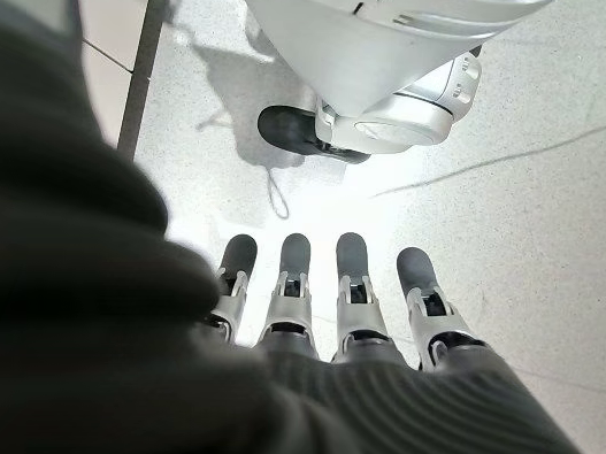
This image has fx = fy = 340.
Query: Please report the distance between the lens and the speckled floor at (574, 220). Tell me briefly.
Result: About 57.3 centimetres from the camera.
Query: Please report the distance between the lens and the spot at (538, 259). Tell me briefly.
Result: About 57.6 centimetres from the camera.
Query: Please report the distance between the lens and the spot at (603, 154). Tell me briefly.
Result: About 57.0 centimetres from the camera.
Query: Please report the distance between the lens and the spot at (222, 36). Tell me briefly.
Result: About 54.2 centimetres from the camera.
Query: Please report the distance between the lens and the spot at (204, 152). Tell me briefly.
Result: About 55.9 centimetres from the camera.
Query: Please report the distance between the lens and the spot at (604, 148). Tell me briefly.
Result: About 56.9 centimetres from the camera.
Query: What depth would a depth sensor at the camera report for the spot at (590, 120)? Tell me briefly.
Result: Approximately 56.8 centimetres.
